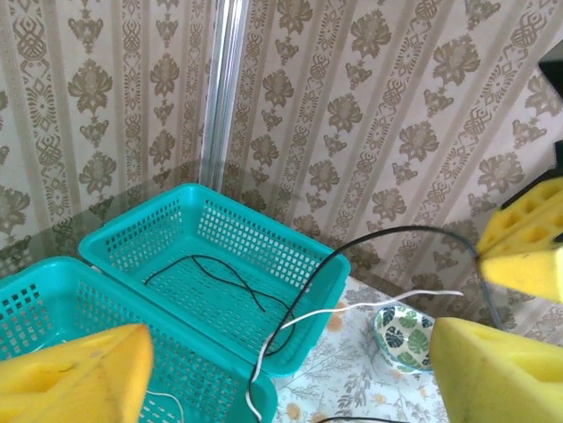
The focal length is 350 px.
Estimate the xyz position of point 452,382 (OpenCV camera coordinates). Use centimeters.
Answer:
(4.1, 4.1, 8.3)

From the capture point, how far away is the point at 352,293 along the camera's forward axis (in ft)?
2.221

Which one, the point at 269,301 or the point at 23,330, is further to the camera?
the point at 269,301

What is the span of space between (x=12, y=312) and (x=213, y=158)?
1.560 feet

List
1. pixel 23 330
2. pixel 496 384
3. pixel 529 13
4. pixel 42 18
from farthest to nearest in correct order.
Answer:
pixel 529 13 > pixel 23 330 > pixel 42 18 > pixel 496 384

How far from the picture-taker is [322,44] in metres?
0.603

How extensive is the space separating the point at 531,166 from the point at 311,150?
0.374 m

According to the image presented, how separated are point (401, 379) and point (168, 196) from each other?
49.6 centimetres

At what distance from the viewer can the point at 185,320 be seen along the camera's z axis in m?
0.423

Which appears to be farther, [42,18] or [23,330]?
[23,330]

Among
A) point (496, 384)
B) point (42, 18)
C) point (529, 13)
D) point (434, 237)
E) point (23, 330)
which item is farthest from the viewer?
point (434, 237)

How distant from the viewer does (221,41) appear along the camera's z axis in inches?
25.61

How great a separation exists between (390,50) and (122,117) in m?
0.441

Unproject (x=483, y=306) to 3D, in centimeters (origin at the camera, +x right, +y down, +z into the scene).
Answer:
(39.8, 18.8, 67.4)

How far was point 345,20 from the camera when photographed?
1.872 ft

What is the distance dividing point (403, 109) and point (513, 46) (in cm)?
17.1

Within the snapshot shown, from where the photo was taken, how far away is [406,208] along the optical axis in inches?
26.02

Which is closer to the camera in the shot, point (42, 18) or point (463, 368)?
point (463, 368)

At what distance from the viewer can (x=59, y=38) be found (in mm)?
405

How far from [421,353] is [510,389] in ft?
1.906

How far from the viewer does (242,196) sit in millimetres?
834

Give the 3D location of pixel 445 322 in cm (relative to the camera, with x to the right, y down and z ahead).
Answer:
(4.1, 2.8, 8.6)

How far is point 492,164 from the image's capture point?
56.4cm
